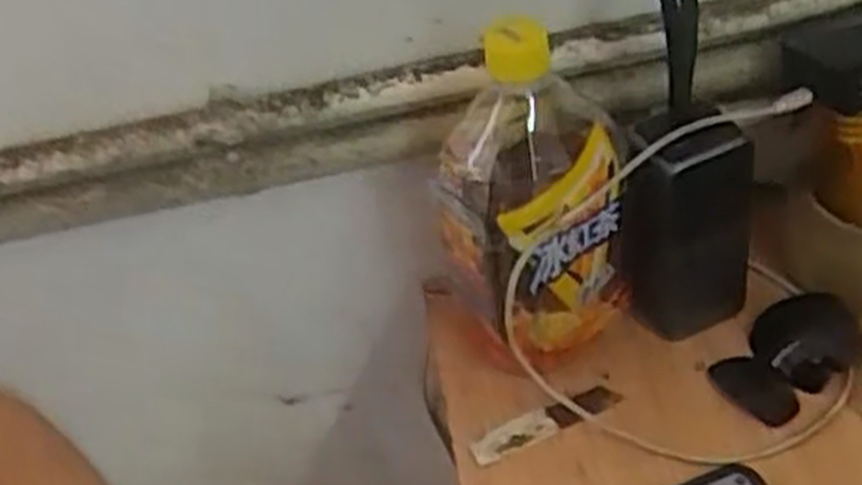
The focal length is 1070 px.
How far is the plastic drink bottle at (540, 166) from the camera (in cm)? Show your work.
Opposite edges: (533, 18), (533, 358)
Physical span ~ 17.7 cm
Apparent span = 358 - 18 = 340 px
Depth = focal length * physical span / apparent span = 1070 * 17.7 / 340 = 55.7 cm
